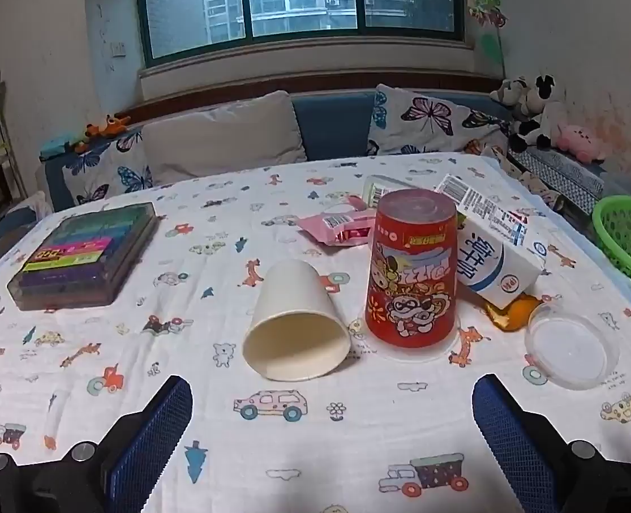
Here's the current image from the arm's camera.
**Question:** how far away is the surface at (424, 350) from the camera in this shot
**Answer:** Looking through the camera, the surface at (424, 350) is about 26.5 cm away.

**Question:** Report the depth value at the surface at (351, 4).
**Answer:** From the lens, the surface at (351, 4) is about 174.4 cm away.

**Question:** Which is more close to camera, the surface at (214, 116) or the surface at (296, 351)?
**Answer:** Comparing the surface at (214, 116) with the surface at (296, 351), the nearer to the camera is the surface at (296, 351).

